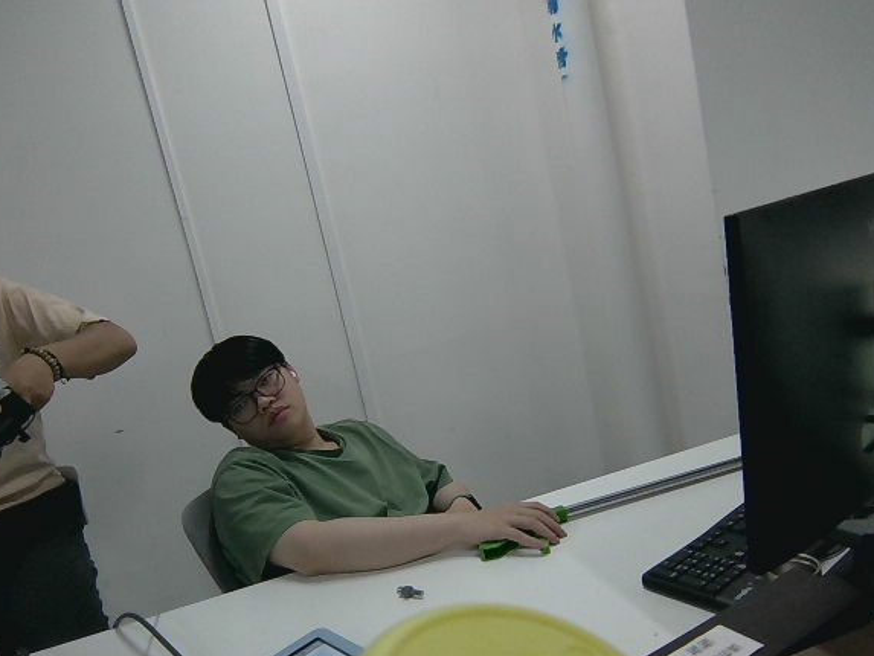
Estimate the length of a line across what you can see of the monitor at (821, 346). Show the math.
Actual span ≈ 31.8 cm
Edge pixels: (814, 191), (831, 528)
Apparent span = √((831 - 814)² + (528 - 191)²) = 337 px
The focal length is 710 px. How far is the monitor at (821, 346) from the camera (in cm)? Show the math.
Depth = focal length × actual span / apparent span = 710 × 31.8 / 337 = 67.0 cm
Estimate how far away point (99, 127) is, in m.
2.105
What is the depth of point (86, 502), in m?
2.211
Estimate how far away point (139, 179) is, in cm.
215.1
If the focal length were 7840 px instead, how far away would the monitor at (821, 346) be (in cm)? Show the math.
Depth = focal length × actual span / apparent span = 7840 × 31.8 / 337 = 739.8 cm
